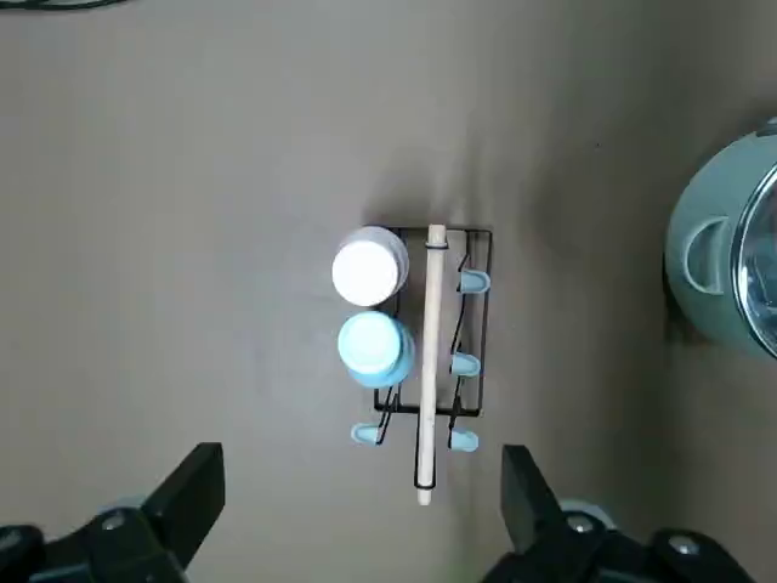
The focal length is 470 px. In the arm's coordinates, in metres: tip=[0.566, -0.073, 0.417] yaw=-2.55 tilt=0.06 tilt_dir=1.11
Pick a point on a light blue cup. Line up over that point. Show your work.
Light blue cup: at (376, 346)
Spot straight below the gripper: (406, 286)
Error right in the image ≈ -0.022 m
Error up in the image ≈ -0.033 m
Image right, in the arm's axes = (cos(yaw), sin(yaw)) = (cos(-2.55), sin(-2.55)) = (-0.830, -0.558)
Image up, in the arm's axes = (-sin(yaw), cos(yaw)) = (0.558, -0.830)
Move = error right · image right + error up · image up = -0.022 · (-0.830, -0.558) + (-0.033) · (0.558, -0.830) = (0.000, 0.040) m
Target = tip + move = (0.566, -0.073) + (0.000, 0.040) = (0.566, -0.033) m
Length of the move = √(0.000² + 0.040²) = 0.040 m
Lined up already (within 0.02 m)? 0.040 ≥ 0.02, so no
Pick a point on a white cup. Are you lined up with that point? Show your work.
White cup: at (370, 266)
Spot straight below the gripper: (406, 286)
Error right in the image ≈ -0.026 m
Error up in the image ≈ 0.038 m
Image right, in the arm's axes = (cos(yaw), sin(yaw)) = (cos(-2.55), sin(-2.55)) = (-0.830, -0.558)
Image up, in the arm's axes = (-sin(yaw), cos(yaw)) = (0.558, -0.830)
Move = error right · image right + error up · image up = -0.026 · (-0.830, -0.558) + 0.038 · (0.558, -0.830) = (0.043, -0.017) m
Target = tip + move = (0.566, -0.073) + (0.043, -0.017) = (0.609, -0.090) m
Length of the move = √(0.043² + (-0.017)²) = 0.046 m
Lined up (within 0.02 m)? 0.046 ≥ 0.02, so no
